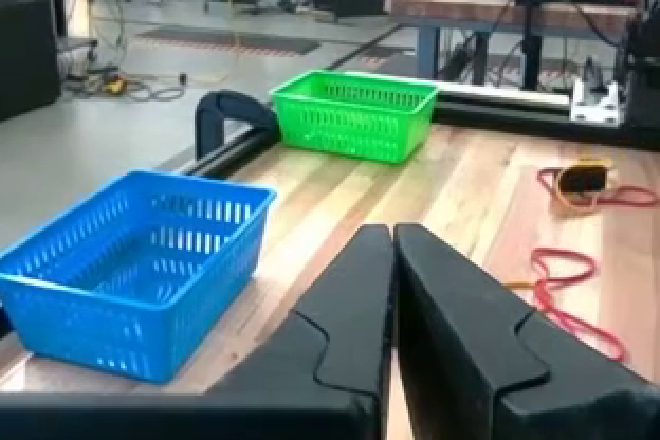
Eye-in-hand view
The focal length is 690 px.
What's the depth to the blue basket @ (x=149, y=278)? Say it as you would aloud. forty-six centimetres
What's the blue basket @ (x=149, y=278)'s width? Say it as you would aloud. seventeen centimetres
